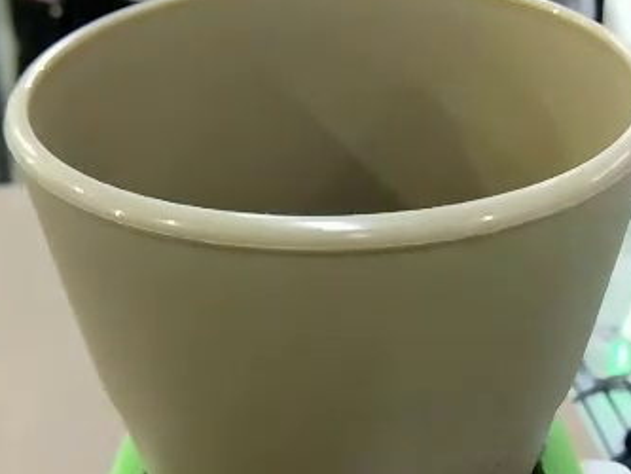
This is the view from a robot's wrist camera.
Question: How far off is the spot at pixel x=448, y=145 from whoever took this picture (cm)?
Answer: 11.9

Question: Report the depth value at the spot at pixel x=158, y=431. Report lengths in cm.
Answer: 8.1

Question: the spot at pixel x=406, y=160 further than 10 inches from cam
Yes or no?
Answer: No.

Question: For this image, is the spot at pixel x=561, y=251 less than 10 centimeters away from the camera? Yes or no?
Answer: Yes.

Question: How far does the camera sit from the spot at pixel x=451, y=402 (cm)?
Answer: 7.0

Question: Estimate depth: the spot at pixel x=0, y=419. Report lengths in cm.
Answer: 47.9

